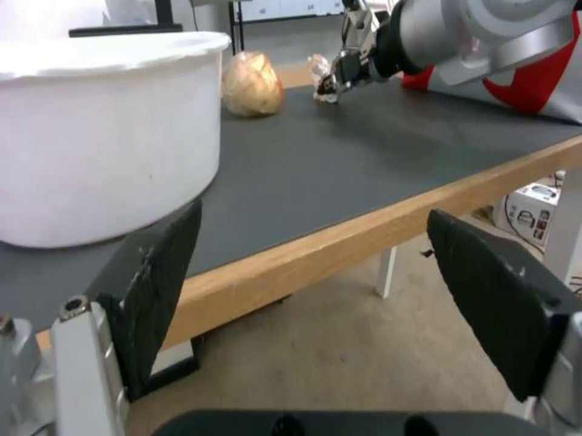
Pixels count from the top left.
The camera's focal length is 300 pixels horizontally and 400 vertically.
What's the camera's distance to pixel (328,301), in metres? 1.319
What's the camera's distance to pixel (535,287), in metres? 0.076
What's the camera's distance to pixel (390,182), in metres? 0.268
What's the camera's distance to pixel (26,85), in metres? 0.143
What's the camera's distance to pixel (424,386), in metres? 0.989
